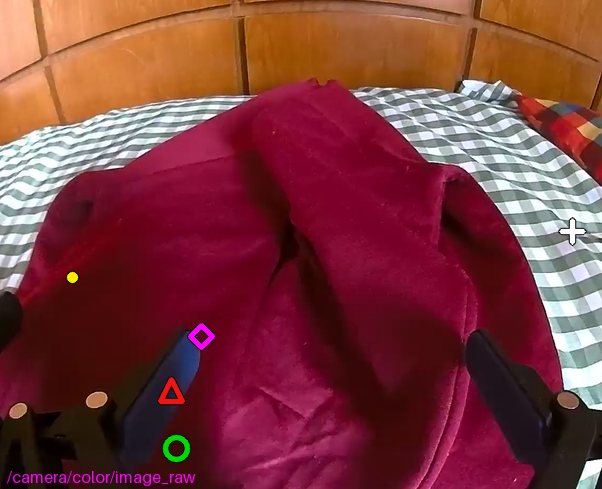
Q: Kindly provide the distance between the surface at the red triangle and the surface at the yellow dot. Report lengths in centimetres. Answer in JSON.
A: {"result_cm": 13.7}
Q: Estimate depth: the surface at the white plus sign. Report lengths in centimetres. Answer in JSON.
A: {"result_cm": 22.4}
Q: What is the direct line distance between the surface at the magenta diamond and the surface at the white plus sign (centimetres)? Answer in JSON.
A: {"result_cm": 31.0}
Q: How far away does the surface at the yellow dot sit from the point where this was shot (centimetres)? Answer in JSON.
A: {"result_cm": 17.5}
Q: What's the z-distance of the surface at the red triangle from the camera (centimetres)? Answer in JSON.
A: {"result_cm": 9.2}
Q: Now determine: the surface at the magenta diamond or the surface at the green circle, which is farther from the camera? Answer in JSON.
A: {"result": "surface at the magenta diamond"}
